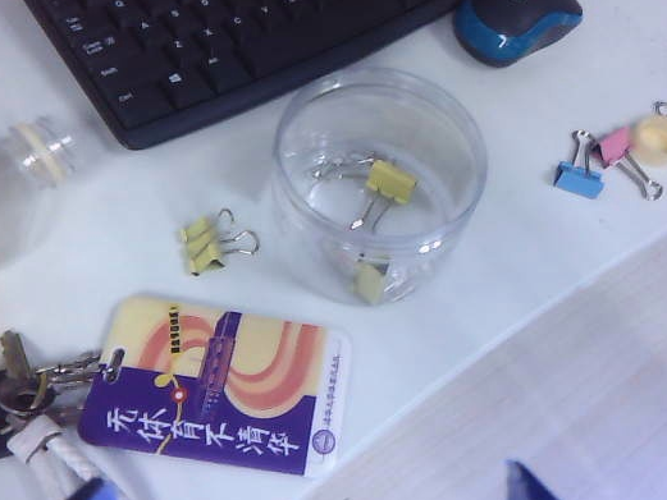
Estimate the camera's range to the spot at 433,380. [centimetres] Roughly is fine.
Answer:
28 centimetres.
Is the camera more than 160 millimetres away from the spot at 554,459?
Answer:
Yes.
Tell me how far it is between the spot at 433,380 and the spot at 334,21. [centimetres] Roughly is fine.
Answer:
22 centimetres.
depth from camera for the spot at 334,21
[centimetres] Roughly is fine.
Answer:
36 centimetres.
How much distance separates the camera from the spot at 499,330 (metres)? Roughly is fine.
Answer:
0.30 metres.
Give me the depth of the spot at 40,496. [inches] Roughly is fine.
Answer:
10 inches.
